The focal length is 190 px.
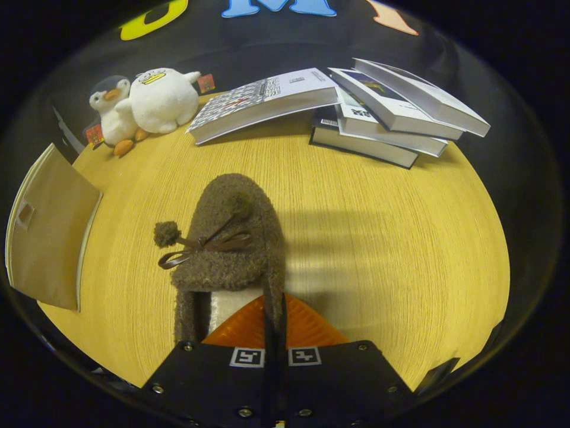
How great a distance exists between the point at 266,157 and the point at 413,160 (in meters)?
0.215

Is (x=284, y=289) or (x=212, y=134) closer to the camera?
(x=284, y=289)

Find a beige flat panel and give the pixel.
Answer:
(50, 232)

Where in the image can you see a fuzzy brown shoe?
(228,244)

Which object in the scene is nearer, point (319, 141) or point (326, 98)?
point (326, 98)

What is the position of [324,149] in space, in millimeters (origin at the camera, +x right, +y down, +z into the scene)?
(59, -109, 271)

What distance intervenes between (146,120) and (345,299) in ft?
1.581

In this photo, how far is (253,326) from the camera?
9.5cm

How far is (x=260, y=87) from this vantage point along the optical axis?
0.284 metres

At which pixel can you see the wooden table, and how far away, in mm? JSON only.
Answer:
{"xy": [395, 238], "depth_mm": 191}

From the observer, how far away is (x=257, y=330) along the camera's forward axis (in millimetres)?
91

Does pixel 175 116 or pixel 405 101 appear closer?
pixel 405 101

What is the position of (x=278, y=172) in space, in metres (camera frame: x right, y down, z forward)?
(-0.009, -0.063, 0.251)

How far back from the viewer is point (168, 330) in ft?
0.483

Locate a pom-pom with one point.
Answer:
(167, 233)

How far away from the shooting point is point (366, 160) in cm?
25.5

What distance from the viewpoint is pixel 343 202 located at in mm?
220

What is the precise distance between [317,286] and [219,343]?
0.117m

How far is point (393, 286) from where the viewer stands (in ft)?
0.537

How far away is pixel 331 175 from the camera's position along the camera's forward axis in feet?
0.800

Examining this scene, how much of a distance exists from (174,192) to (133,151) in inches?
9.47
